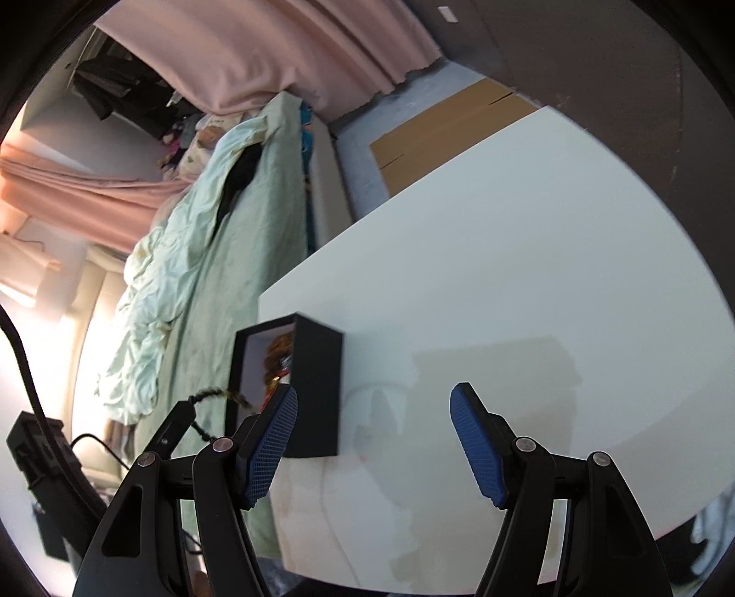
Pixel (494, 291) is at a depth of 190 millimetres.
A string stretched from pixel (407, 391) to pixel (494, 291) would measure 97 millimetres.
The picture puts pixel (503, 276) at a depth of 189 millimetres.
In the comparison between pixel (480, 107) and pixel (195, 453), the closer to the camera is pixel (195, 453).
